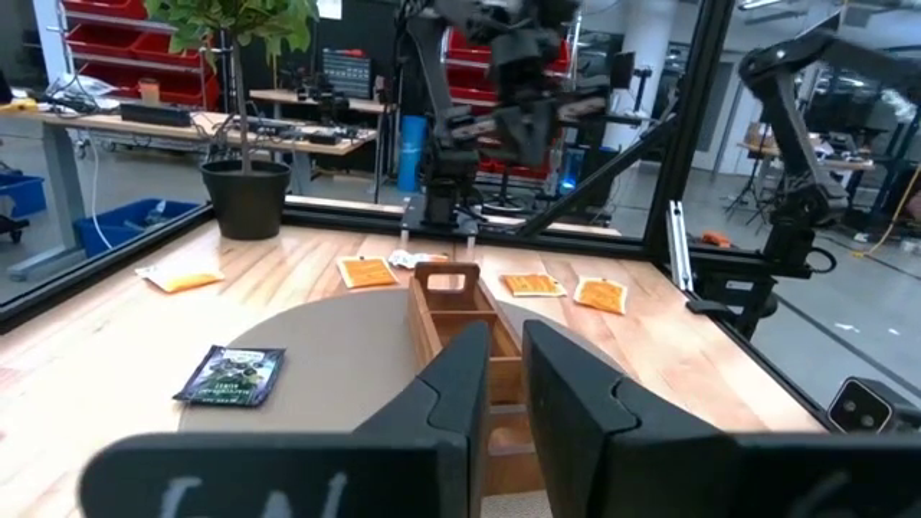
Which direction in the picture, left or right, would the dark tea sachet at (235, 376) travel if it were pushed directly toward the gripper? Answer: right
Turned upside down, would this picture show the dark tea sachet at (235, 376) on the gripper's right? Answer: yes
